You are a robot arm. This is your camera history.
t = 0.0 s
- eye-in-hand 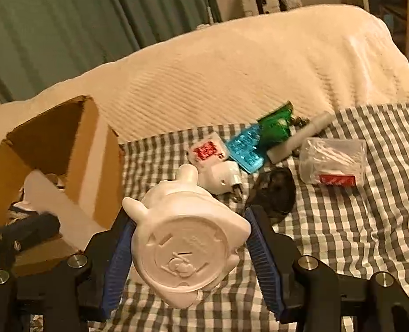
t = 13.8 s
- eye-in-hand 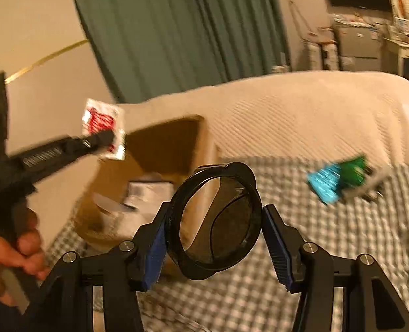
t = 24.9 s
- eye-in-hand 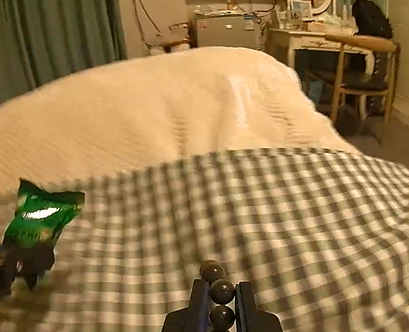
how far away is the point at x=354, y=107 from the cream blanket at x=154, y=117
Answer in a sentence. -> Going straight from the cream blanket at x=154, y=117 to the point at x=354, y=107 covers 2.206 m.
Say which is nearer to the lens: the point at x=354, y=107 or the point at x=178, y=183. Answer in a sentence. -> Of the point at x=354, y=107 and the point at x=178, y=183, the one in front from the camera's view is the point at x=178, y=183.
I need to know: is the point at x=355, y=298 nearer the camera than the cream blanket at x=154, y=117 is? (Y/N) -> Y.
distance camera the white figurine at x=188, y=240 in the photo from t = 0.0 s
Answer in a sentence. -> Looking through the camera, the white figurine at x=188, y=240 in the photo from t = 0.0 s is about 0.106 m away.
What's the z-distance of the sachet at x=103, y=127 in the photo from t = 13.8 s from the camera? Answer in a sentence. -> The sachet at x=103, y=127 in the photo from t = 13.8 s sits 0.212 m from the camera.
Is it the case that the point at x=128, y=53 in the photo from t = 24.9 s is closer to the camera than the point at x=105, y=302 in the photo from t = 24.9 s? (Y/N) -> N.
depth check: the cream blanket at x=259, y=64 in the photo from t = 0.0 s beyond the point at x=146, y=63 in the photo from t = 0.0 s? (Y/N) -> N.
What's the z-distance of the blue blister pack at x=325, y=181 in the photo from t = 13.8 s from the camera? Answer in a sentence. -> Seen from the camera, the blue blister pack at x=325, y=181 in the photo from t = 13.8 s lies at a depth of 0.337 m.
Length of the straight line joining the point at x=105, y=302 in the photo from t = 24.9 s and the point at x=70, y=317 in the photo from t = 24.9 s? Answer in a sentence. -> The straight-line distance between the point at x=105, y=302 in the photo from t = 24.9 s and the point at x=70, y=317 in the photo from t = 24.9 s is 0.034 m.
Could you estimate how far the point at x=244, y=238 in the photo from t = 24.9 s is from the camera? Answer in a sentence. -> Looking through the camera, the point at x=244, y=238 in the photo from t = 24.9 s is about 0.214 m away.
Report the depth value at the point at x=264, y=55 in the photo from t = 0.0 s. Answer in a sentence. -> The image puts the point at x=264, y=55 in the photo from t = 0.0 s at a depth of 0.524 m.
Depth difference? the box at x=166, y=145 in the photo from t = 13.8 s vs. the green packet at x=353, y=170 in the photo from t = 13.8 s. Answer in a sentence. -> Relative to the camera, the box at x=166, y=145 in the photo from t = 13.8 s is deeper than the green packet at x=353, y=170 in the photo from t = 13.8 s by 0.163 m.
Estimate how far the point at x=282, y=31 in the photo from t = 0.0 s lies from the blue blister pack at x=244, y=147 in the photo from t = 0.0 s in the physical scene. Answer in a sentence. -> Going straight from the blue blister pack at x=244, y=147 in the photo from t = 0.0 s to the point at x=282, y=31 in the photo from t = 0.0 s covers 0.337 m.
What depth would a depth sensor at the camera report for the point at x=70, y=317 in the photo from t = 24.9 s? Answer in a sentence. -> The distance from the camera to the point at x=70, y=317 in the photo from t = 24.9 s comes out to 0.182 m.
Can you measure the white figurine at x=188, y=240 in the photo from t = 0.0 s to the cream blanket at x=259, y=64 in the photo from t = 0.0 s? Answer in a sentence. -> From the white figurine at x=188, y=240 in the photo from t = 0.0 s to the cream blanket at x=259, y=64 in the photo from t = 0.0 s it is 0.484 m.
